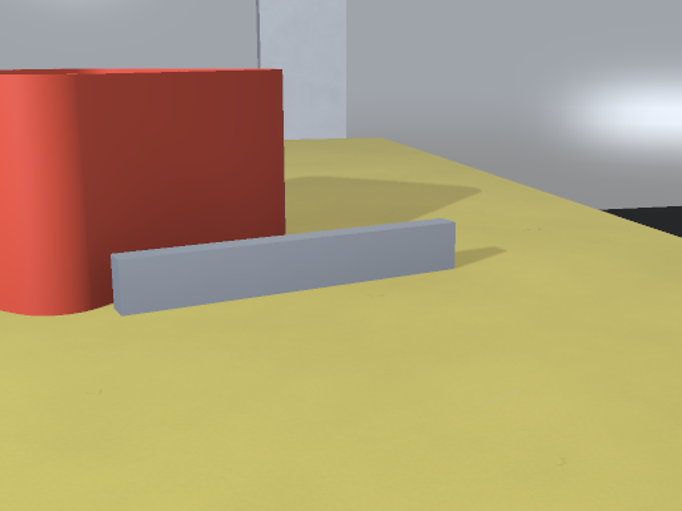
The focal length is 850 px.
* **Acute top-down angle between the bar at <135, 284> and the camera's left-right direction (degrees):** 28°
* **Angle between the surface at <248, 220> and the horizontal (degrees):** 90°
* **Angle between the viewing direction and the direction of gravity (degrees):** 77°
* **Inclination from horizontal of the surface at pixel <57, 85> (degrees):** 90°
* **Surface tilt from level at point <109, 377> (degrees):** 0°
